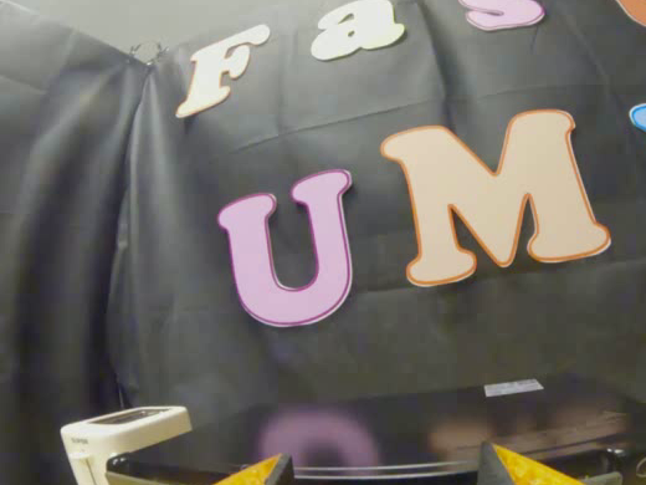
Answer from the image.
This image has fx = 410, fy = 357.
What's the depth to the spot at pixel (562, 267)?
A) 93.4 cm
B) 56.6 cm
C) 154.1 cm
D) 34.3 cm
B
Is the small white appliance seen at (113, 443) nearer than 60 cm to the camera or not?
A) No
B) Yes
B
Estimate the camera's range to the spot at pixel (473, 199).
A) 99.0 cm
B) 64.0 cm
B
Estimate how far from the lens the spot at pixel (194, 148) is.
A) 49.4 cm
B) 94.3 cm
B
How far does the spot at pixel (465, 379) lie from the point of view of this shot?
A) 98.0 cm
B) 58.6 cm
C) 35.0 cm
B
